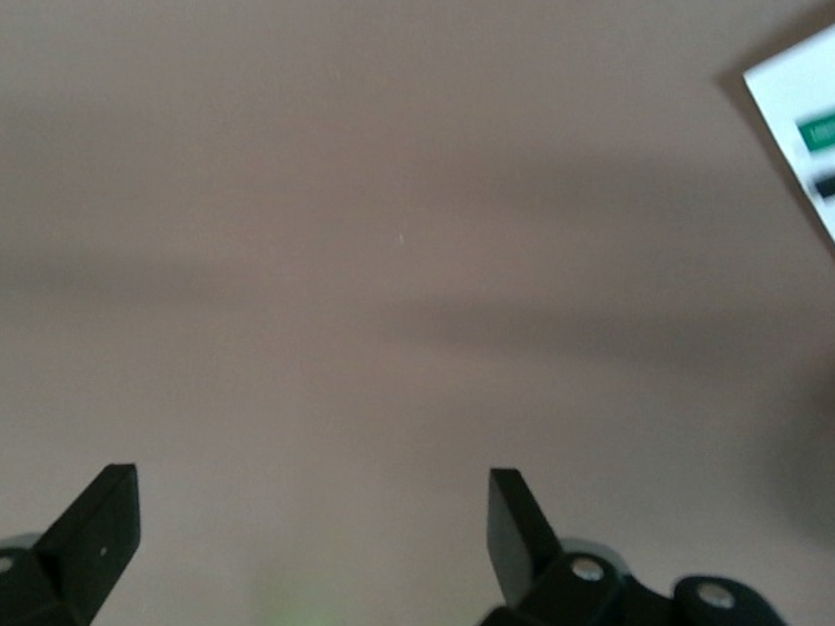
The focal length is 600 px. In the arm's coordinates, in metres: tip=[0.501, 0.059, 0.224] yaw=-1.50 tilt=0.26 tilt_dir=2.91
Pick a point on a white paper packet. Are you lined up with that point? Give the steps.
White paper packet: pixel (809, 148)
Where the gripper would land: (366, 232)
Error right in the image ≈ 0.248 m
Error up in the image ≈ 0.058 m
Image right, in the arm's axes = (cos(yaw), sin(yaw)) = (cos(-1.50), sin(-1.50)) = (0.071, -0.997)
Image up, in the arm's axes = (-sin(yaw), cos(yaw)) = (0.997, 0.071)
Move = error right × image right + error up × image up = 0.248 × (0.071, -0.997) + 0.058 × (0.997, 0.071) = (0.075, -0.243) m
Goal = tip + move = (0.501, 0.059) + (0.075, -0.243) = (0.576, -0.184) m
Length of the move = √(0.075² + (-0.243)²) = 0.254 m
Lined up (within 0.02 m)? 0.254 ≥ 0.02, so no
